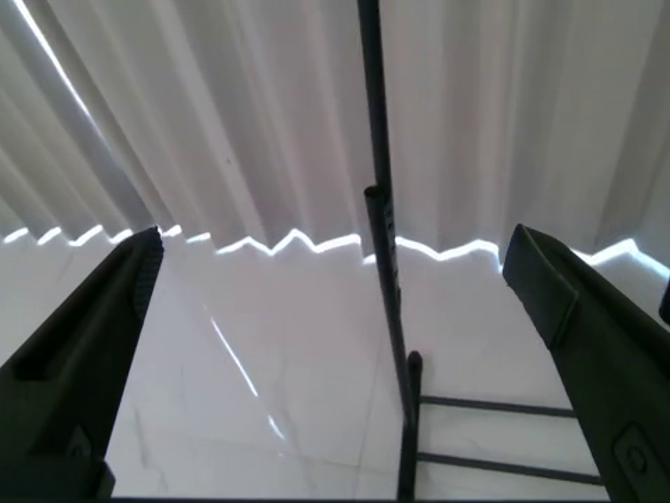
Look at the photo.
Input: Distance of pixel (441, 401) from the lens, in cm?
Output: about 117.8 centimetres
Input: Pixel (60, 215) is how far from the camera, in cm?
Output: about 176.7 centimetres
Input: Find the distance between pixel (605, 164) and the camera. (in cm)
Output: about 119.3 centimetres
